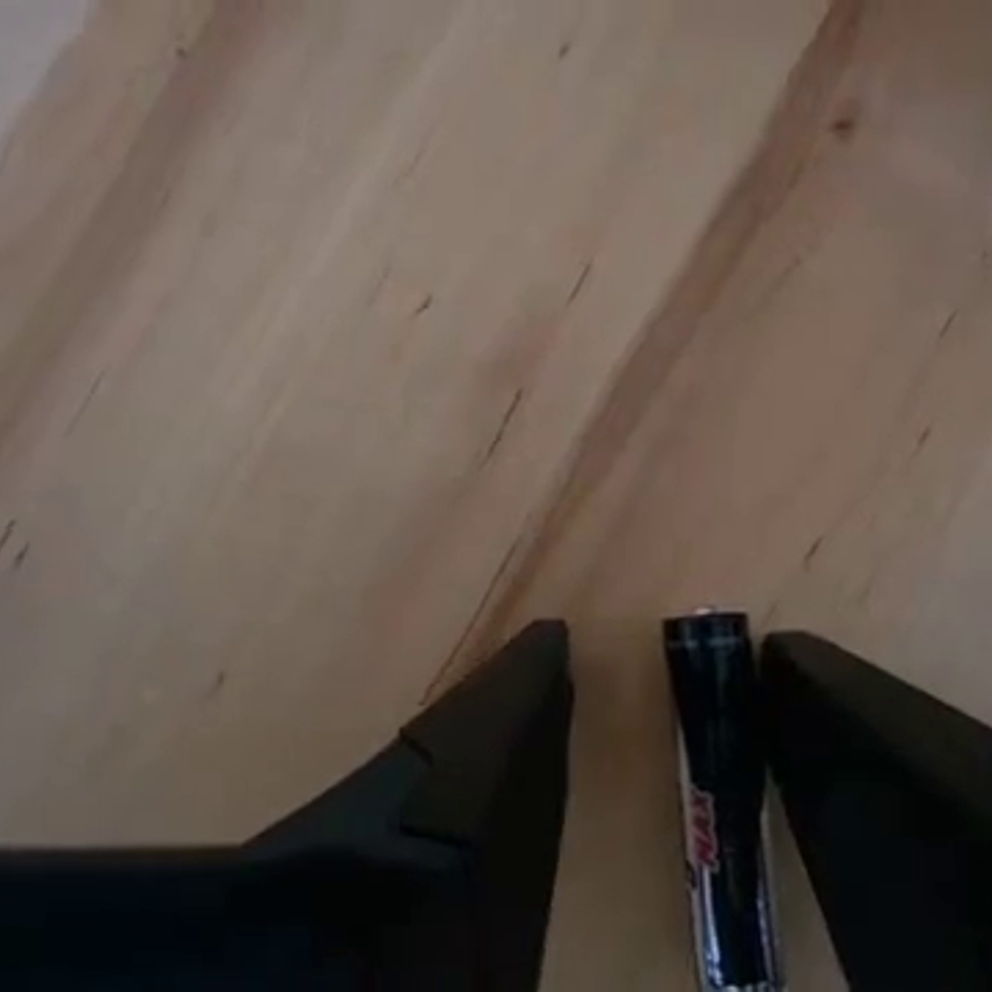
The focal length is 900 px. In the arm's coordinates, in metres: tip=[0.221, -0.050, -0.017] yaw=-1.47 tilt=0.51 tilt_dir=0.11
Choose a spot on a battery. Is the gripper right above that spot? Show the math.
Battery: pixel (706, 646)
Where the gripper would land: (664, 661)
Offset right in the image ≈ 0.003 m
Offset up in the image ≈ 0.002 m
Image right, in the arm's axes = (cos(yaw), sin(yaw)) = (cos(-1.47), sin(-1.47)) = (0.101, -0.995)
Image up, in the arm's axes = (-sin(yaw), cos(yaw)) = (0.995, 0.101)
Move = offset right * image right + offset up * image up = 0.003 * (0.101, -0.995) + 0.002 * (0.995, 0.101) = (0.002, -0.003) m
Target = tip + move = (0.221, -0.050) + (0.002, -0.003) = (0.223, -0.053) m
Length of the move = sqrt(0.002^2 + (-0.003)^2) = 0.004 m
Lined up (within 0.02 m)? 0.004 < 0.02, so yes
